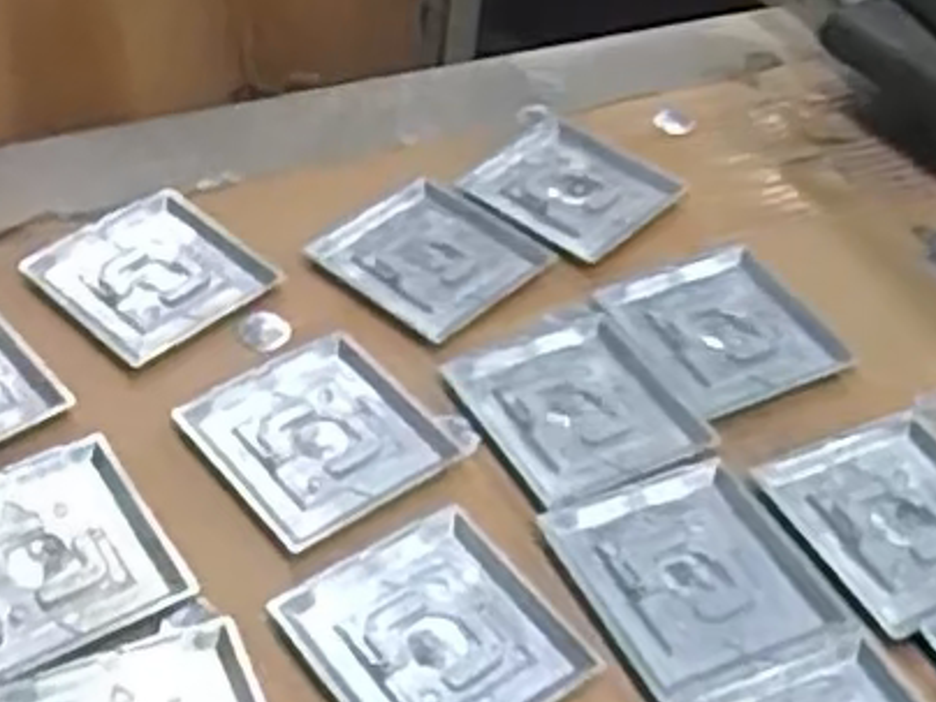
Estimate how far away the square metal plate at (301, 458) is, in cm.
58.8
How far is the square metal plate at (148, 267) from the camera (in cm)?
66.1
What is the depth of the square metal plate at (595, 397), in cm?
61.1
